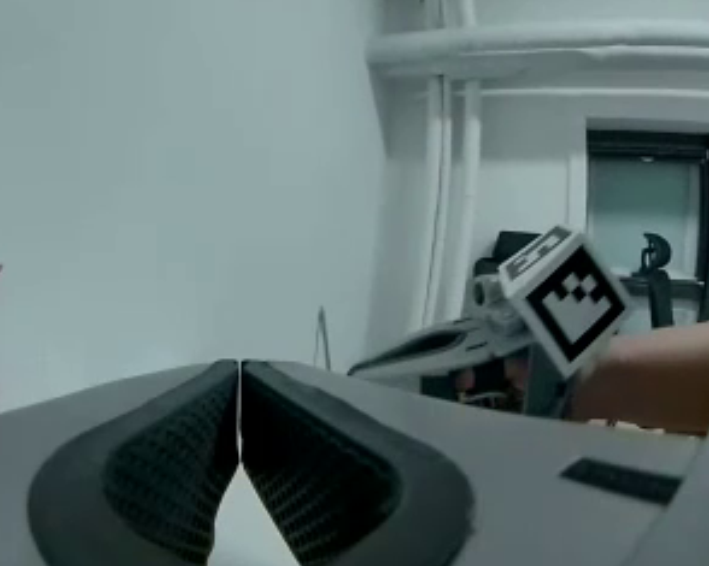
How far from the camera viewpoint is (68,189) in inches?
17.77

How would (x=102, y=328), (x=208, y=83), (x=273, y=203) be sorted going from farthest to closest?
(x=273, y=203), (x=208, y=83), (x=102, y=328)

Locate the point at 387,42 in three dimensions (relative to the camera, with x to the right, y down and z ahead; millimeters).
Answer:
(245, -1263, 1714)

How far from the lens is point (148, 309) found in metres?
0.689

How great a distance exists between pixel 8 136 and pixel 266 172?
2.416ft

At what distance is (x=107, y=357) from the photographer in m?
0.612

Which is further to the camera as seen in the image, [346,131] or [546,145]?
[546,145]

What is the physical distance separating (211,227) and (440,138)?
160.0 cm

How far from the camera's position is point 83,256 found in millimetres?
512

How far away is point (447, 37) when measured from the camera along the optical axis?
160.5 cm

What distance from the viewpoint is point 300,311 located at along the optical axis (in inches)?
55.40

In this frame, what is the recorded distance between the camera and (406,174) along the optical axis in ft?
7.475

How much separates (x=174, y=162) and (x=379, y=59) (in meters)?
1.553

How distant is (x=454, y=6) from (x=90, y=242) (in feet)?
7.079

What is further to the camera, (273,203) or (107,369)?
(273,203)

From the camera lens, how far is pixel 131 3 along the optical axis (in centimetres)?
44.9

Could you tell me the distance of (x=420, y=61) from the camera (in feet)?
5.745

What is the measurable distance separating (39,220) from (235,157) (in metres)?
0.535

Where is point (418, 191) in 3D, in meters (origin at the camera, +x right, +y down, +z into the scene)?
(0.411, -0.554, 2.280)

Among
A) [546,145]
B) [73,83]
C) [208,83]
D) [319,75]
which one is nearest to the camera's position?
[73,83]

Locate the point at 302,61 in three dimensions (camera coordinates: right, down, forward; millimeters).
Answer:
(-148, -771, 1110)

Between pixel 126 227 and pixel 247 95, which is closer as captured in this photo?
pixel 126 227

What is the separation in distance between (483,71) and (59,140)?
2.051 metres
